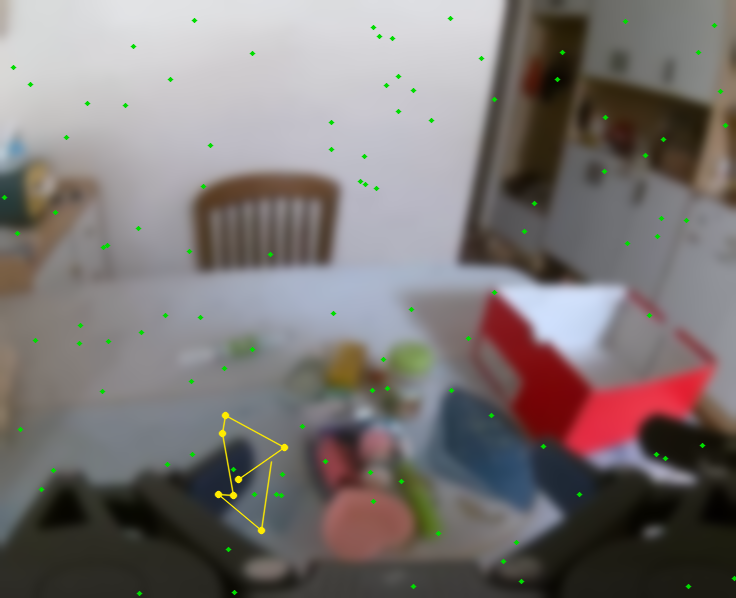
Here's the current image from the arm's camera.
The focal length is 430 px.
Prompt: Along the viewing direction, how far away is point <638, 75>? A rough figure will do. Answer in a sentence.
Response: The camera is separated from point <638, 75> by 185 cm.

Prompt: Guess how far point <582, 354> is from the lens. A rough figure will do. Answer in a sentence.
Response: The z-distance from the camera to point <582, 354> is 62 cm.

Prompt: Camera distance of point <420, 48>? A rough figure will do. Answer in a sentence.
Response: In this image, the depth of point <420, 48> is roughly 124 cm.

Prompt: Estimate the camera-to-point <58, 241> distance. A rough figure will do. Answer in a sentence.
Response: The range from the camera to point <58, 241> is 77 cm.

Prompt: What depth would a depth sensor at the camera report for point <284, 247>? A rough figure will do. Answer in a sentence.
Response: Measured from the camera, point <284, 247> is 142 cm away.

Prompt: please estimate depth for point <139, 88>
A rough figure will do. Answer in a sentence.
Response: The estimated depth of point <139, 88> from the camera is 102 cm.

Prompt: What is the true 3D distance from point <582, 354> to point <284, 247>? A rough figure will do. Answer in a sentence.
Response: From point <582, 354> to point <284, 247> it is 104 cm.

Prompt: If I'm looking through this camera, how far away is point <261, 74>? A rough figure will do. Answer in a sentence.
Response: Point <261, 74> is at a depth of 113 cm.

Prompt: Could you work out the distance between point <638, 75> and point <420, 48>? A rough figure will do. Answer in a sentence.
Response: Point <638, 75> and point <420, 48> sit about 155 cm from each other.

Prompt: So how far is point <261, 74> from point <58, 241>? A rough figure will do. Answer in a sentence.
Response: The direct distance between point <261, 74> and point <58, 241> works out to 74 cm.

